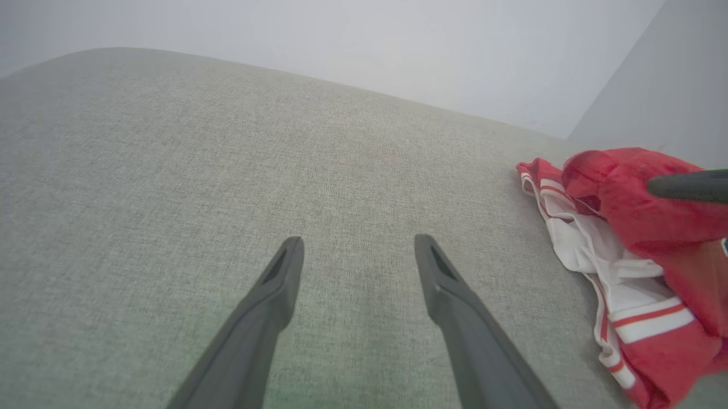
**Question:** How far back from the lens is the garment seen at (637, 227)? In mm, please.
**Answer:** Roughly 161 mm from the viewpoint.

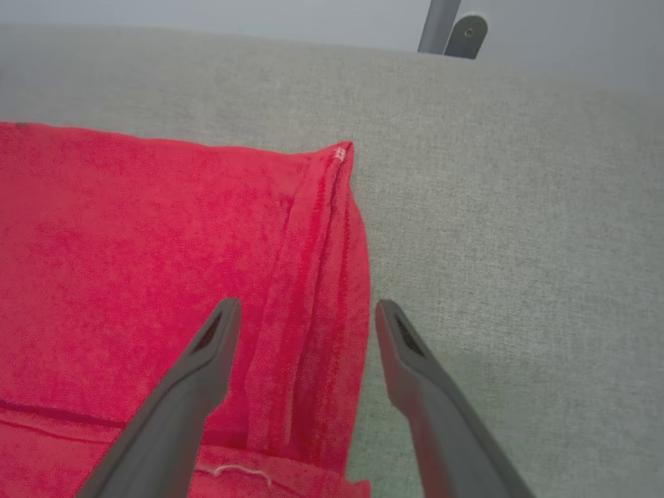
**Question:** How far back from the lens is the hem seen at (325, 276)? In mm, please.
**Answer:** Roughly 172 mm from the viewpoint.

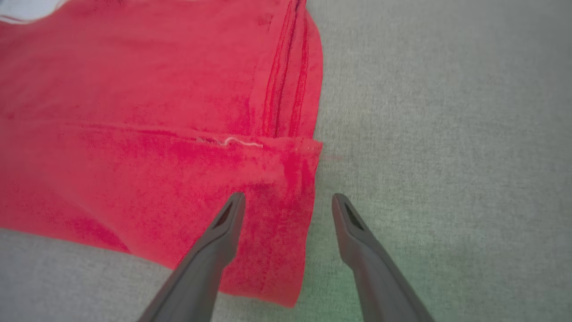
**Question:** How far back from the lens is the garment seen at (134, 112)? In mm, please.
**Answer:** Roughly 165 mm from the viewpoint.

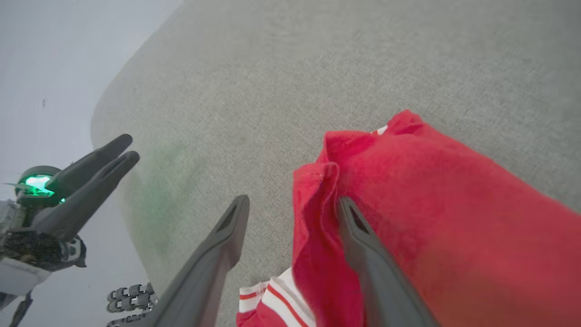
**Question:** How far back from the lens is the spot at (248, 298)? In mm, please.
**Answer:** Roughly 157 mm from the viewpoint.

